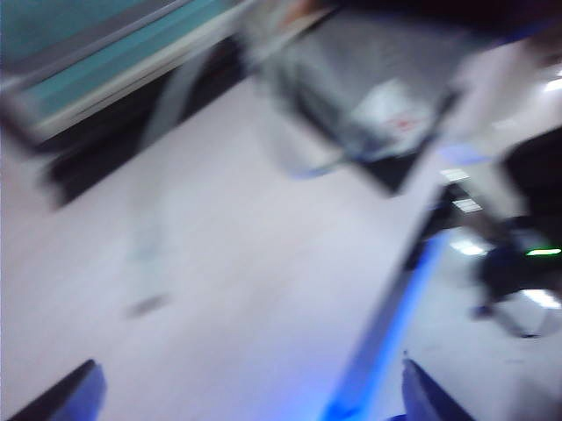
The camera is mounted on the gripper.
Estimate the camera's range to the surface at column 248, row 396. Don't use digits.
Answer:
thirty-seven centimetres
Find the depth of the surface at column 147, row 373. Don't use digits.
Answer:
thirty-five centimetres
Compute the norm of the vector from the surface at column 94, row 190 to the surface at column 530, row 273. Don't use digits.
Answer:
forty-eight centimetres
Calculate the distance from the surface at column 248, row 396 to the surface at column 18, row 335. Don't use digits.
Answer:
twenty centimetres
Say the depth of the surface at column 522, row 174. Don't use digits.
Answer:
one hundred twenty-one centimetres
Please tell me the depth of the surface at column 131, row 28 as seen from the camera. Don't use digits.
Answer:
thirty-eight centimetres
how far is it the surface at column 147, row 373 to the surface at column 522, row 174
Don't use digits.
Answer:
one hundred twenty-two centimetres
